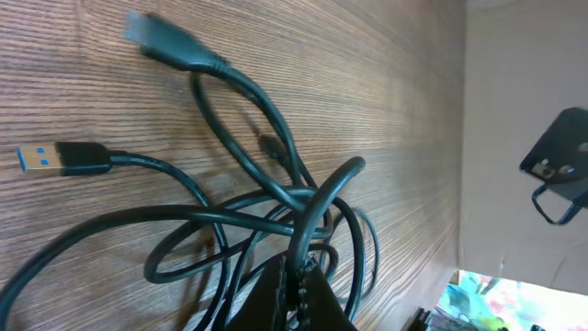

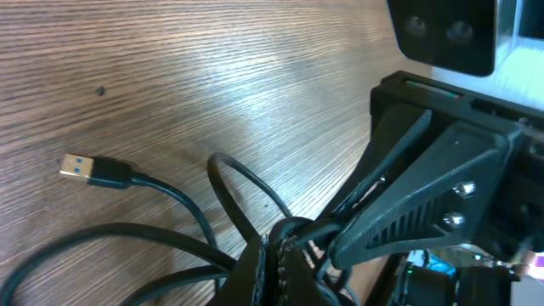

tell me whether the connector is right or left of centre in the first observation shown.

Left.

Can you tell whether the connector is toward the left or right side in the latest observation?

Left.

